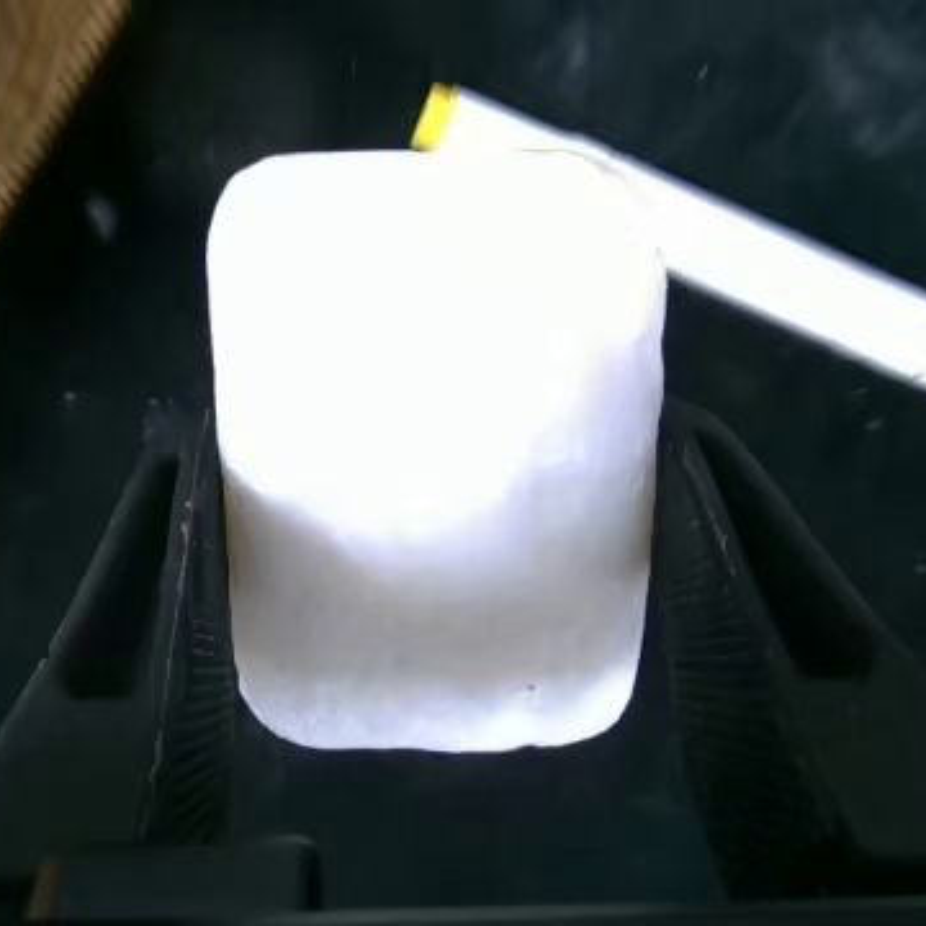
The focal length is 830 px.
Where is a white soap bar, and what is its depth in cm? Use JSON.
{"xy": [438, 281], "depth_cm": 9.9}
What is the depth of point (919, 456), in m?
0.185
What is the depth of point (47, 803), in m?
0.066
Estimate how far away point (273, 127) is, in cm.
16.9
